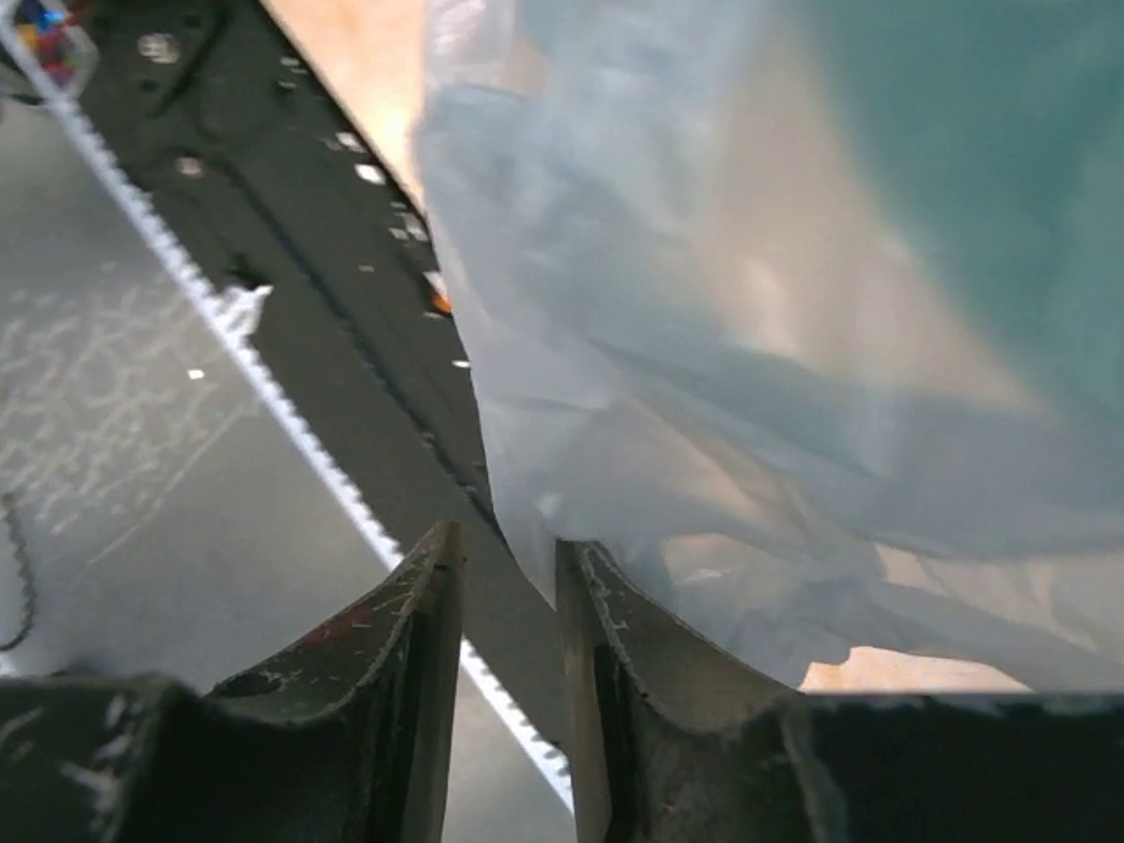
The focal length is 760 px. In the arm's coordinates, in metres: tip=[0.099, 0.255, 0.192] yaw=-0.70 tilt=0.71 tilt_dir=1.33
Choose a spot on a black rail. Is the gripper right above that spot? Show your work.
Black rail: pixel (311, 297)
Where the gripper would land: (671, 379)
Offset right in the picture ≈ -0.176 m
Offset up in the picture ≈ 0.027 m
Picture right, in the arm's axes = (cos(yaw), sin(yaw)) = (cos(-0.70), sin(-0.70)) = (0.765, -0.644)
Picture up, in the arm's axes = (-sin(yaw), cos(yaw)) = (0.644, 0.765)
Move = offset right · picture right + offset up · picture up = -0.176 · (0.765, -0.644) + 0.027 · (0.644, 0.765) = (-0.117, 0.134) m
Target = tip + move = (0.099, 0.255) + (-0.117, 0.134) = (-0.018, 0.389) m
Distance to move = √((-0.117)² + 0.134²) = 0.178 m
Lined up (within 0.02 m)? 0.178 ≥ 0.02, so no
